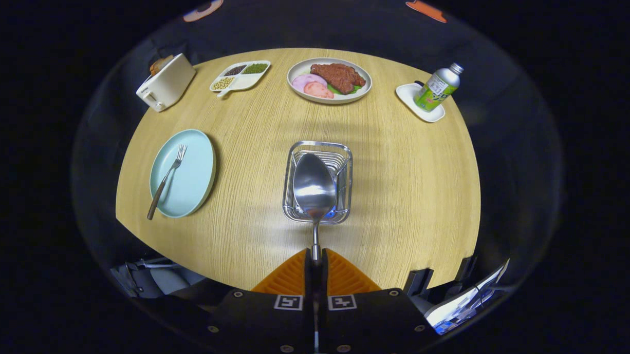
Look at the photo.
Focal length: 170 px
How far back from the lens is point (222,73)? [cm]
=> around 35.9 centimeters
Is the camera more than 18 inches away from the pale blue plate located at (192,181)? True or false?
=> false
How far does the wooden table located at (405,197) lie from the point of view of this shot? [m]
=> around 0.276 meters
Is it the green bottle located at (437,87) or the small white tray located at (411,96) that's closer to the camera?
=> the green bottle
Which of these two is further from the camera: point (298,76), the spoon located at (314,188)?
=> point (298,76)
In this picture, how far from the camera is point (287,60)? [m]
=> around 0.388 meters
